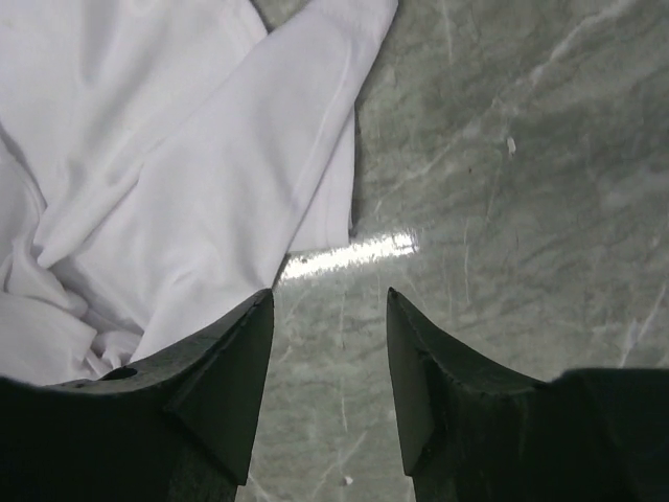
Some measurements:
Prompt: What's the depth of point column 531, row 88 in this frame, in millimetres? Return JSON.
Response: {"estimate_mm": 181}

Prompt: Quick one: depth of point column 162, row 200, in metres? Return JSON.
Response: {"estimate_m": 0.240}

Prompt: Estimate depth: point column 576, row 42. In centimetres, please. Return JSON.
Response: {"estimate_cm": 17.0}

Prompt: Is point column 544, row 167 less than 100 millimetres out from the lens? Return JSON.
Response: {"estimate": false}

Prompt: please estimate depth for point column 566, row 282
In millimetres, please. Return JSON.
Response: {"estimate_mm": 209}

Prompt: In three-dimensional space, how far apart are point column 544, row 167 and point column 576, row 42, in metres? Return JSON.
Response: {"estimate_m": 0.053}

